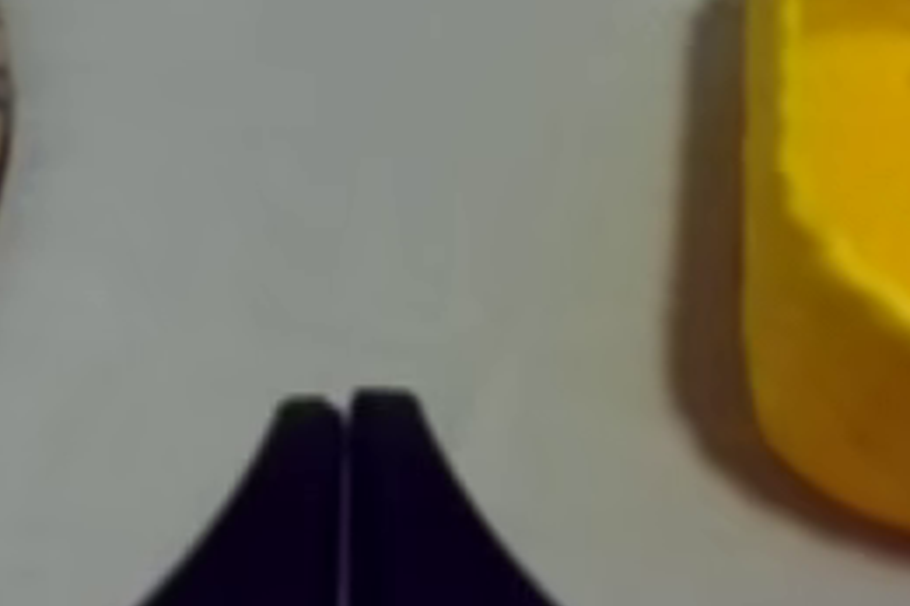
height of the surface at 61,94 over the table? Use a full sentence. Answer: The surface at 61,94 is 0 cm above the table.
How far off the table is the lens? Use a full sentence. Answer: The lens's height over the table is 31 cm.
